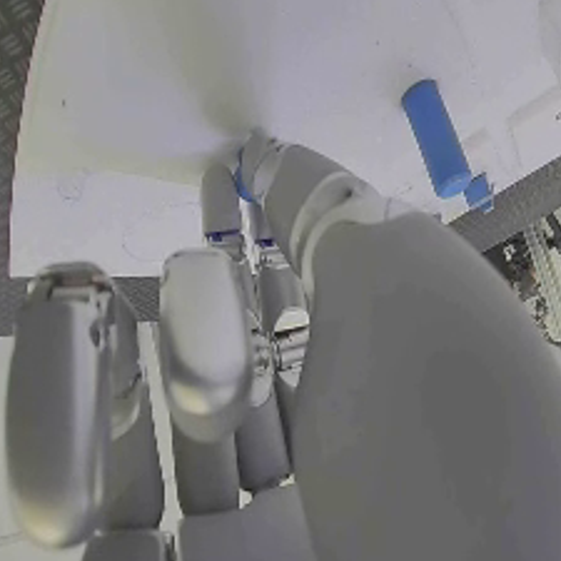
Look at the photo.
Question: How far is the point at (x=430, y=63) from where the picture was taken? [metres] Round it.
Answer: 0.12 metres.

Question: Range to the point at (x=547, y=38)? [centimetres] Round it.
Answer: 11 centimetres.

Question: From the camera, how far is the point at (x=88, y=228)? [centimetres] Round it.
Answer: 16 centimetres.

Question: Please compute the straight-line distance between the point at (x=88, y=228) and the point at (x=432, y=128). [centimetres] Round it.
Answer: 16 centimetres.

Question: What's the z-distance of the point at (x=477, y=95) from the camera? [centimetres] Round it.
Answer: 15 centimetres.

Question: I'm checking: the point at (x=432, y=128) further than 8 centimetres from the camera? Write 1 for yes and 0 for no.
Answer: 1

